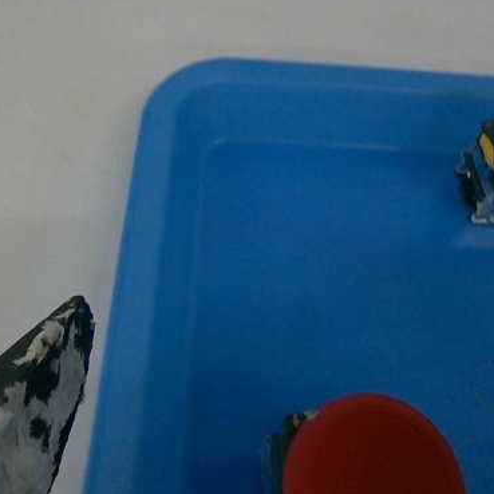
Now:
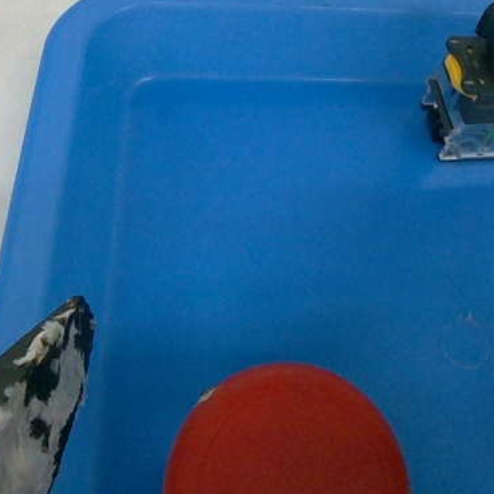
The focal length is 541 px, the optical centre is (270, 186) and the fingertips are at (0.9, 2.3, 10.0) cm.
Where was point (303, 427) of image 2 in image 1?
[386, 443]
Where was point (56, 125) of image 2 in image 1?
[157, 183]
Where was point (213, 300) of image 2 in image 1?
[278, 334]
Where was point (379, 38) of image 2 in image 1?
[420, 114]
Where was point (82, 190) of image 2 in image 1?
[173, 236]
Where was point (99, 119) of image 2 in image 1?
[185, 175]
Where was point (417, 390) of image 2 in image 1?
[453, 426]
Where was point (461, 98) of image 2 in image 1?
[493, 172]
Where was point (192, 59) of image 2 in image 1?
[258, 125]
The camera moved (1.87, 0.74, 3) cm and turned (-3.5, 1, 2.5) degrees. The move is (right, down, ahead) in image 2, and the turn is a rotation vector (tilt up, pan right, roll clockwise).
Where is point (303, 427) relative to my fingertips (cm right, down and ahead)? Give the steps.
Same point in image 1: (386, 443)
Lens distortion: small
With the camera's turn undone = (386, 443) rotated by (3.5, -1, -2.5) degrees = (383, 398)
Parallax in x = 383 - 303 = 80 px
Pixels from centre = 383 - 270 = 113 px
Depth = (focal length * move right - pixels from centre * move ahead) / parallax = (541 * 1.87 - 113 * 3) / 80 = (1011.67 - 339) / 80 = 672.67 / 80 = 8.4 cm
Right of the camera = (x - centre x) * depth / focal length = (303 - 270) * 8.4 / 541 = 0.5 cm
Down from the camera = (y - centre y) * depth / focal length = (427 - 186) * 8.4 / 541 = 3.7 cm
Offset = (right, down, depth) - fingertips = (0.5, 3.7, 8.4) - (0.9, 2.3, 10.0) = (-0.4, 1.4, -1.6) cm
Would the fingertips close on that exact spot? yes
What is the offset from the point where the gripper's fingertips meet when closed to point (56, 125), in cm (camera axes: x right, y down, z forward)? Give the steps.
Same point in image 1: (157, 183)
Lens distortion: small
With the camera's turn undone = (157, 183) rotated by (3.5, -1, -2.5) degrees = (146, 155)
Parallax in x = 146 - 56 = 90 px
Pixels from centre = 146 - 270 = -124 px
Depth = (focal length * move right - pixels from centre * move ahead) / parallax = (541 * 1.87 - (-124) * 3) / 90 = (1011.67 - (-372)) / 90 = 1383.67 / 90 = 15.4 cm
Right of the camera = (x - centre x) * depth / focal length = (56 - 270) * 15.4 / 541 = -6.1 cm
Down from the camera = (y - centre y) * depth / focal length = (125 - 186) * 15.4 / 541 = -1.7 cm
Offset = (right, down, depth) - fingertips = (-6.1, -1.7, 15.4) - (0.9, 2.3, 10.0) = (-7.0, -4.0, 5.4) cm
Would the fingertips close on that exact spot? no
